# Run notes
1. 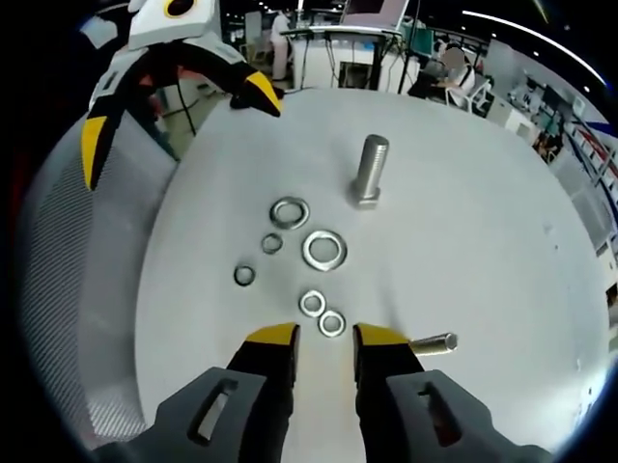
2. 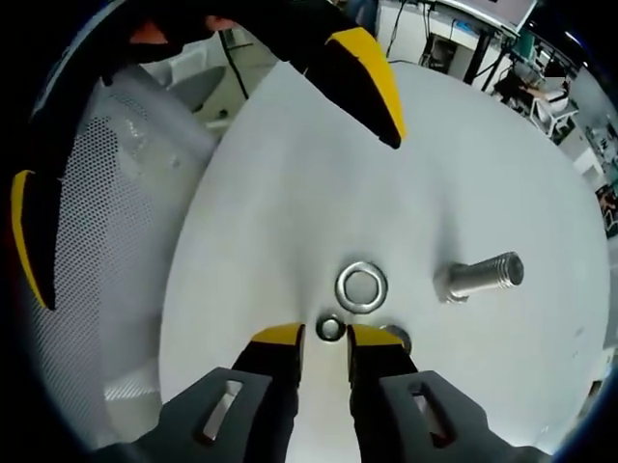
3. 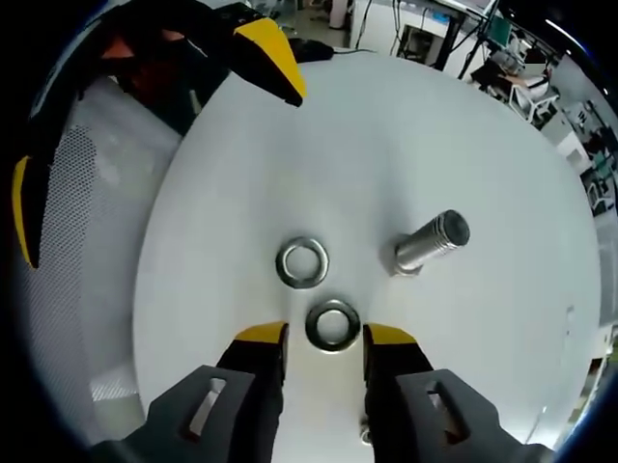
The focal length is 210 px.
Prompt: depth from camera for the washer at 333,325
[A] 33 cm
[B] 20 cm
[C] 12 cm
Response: C

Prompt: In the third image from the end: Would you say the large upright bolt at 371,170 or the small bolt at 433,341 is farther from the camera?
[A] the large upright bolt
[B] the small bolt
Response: A

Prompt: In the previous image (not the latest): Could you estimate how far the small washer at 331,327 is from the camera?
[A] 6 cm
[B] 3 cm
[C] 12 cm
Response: C

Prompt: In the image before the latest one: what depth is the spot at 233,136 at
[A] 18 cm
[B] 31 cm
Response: A

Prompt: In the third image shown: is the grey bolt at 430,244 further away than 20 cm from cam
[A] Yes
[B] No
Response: B

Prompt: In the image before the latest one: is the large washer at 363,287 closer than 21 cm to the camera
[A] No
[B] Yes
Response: B

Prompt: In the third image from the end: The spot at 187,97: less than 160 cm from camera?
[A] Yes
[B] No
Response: B

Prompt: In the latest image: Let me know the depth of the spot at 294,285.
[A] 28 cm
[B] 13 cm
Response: B

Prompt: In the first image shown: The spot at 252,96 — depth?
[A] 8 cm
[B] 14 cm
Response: B

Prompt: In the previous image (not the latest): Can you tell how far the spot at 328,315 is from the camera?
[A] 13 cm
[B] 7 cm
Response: A

